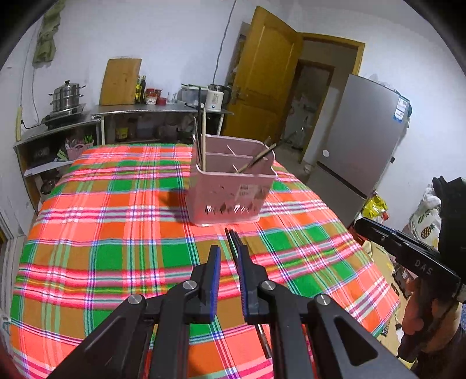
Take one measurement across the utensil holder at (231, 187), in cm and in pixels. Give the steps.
Actual span ≈ 17.5 cm
Edges: (226, 224), (237, 138)
Span in pixels = √((237 - 226)² + (224 - 138)²) = 87 px
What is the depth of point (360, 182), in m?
0.998
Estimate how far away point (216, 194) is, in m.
0.299
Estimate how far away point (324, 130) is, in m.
2.609
